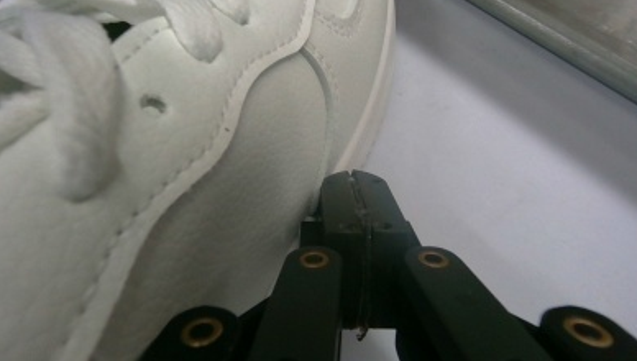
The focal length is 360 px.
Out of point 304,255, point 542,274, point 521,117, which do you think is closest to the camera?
point 304,255

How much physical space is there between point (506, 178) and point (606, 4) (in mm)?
104

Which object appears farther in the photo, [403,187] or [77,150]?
[403,187]

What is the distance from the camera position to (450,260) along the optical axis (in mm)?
71

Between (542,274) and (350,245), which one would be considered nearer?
(350,245)

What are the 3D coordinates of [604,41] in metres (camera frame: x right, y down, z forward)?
(0.123, -0.060, 0.152)

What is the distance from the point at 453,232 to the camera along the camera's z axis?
0.417 ft

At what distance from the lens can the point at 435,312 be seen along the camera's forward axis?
0.187 ft

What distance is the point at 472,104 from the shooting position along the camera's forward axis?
0.15 meters

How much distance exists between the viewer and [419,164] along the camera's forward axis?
139 mm

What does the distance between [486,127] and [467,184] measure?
2.8cm

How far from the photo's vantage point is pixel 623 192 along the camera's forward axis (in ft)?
0.42

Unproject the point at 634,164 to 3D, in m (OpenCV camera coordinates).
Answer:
(0.118, -0.006, 0.132)

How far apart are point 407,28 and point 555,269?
0.12 m

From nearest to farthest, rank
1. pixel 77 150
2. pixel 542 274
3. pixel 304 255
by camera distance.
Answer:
pixel 77 150 → pixel 304 255 → pixel 542 274

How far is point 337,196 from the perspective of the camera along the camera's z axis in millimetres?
93

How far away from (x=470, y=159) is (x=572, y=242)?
0.04 meters

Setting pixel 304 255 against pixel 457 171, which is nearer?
pixel 304 255

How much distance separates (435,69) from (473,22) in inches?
1.37

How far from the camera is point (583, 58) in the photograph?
0.15 metres

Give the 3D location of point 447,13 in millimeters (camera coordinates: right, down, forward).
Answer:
(62, -81, 171)

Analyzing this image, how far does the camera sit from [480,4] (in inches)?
6.66

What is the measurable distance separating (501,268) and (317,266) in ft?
0.27
